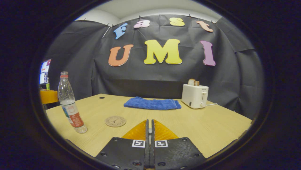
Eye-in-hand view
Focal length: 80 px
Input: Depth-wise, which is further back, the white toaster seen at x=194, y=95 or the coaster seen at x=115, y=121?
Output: white toaster
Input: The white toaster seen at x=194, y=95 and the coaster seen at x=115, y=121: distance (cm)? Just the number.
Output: 47.6
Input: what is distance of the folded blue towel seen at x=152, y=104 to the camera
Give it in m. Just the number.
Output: 0.521
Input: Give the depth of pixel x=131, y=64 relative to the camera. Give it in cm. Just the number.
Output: 76.9
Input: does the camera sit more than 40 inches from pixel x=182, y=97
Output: no
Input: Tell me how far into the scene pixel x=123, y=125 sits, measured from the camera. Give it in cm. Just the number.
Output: 26.2
